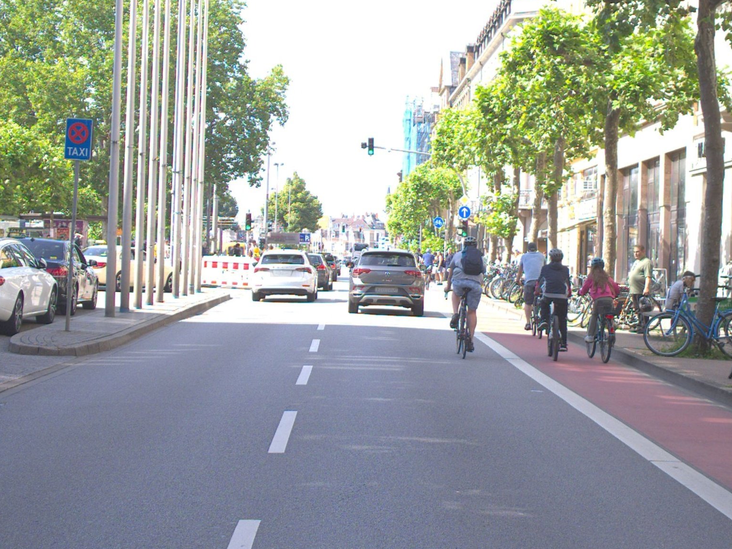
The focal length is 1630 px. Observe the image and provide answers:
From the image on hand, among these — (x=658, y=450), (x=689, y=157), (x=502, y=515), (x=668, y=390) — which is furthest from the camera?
(x=689, y=157)

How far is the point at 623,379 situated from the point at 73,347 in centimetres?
749

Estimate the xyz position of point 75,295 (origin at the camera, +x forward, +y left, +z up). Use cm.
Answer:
(3044, 543, -39)

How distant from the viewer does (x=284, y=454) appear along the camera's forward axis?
1223 cm

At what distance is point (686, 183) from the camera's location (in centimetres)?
5013

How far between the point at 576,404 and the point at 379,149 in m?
59.7

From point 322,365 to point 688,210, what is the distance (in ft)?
101

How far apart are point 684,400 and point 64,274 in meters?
15.1

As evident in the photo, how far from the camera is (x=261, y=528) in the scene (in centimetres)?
896

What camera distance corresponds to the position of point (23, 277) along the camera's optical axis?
25.0 meters

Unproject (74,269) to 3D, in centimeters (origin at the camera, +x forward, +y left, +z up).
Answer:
(3027, 542, 9)

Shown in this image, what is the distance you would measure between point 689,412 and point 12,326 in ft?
39.4

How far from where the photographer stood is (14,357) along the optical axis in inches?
852

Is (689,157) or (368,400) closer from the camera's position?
(368,400)

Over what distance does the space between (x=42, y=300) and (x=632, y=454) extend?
49.2ft

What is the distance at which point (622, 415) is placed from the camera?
16.2 m

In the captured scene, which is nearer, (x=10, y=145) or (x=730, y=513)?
(x=730, y=513)

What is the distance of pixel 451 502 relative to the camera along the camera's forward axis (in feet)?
33.0

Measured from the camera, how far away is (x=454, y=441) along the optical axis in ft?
43.4

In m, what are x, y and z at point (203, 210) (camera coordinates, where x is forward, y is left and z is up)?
(44.00, 4.39, 1.71)

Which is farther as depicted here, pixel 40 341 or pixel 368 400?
pixel 40 341

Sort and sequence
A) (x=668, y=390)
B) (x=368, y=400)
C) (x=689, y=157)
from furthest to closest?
(x=689, y=157) → (x=668, y=390) → (x=368, y=400)

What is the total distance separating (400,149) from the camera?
76726 millimetres
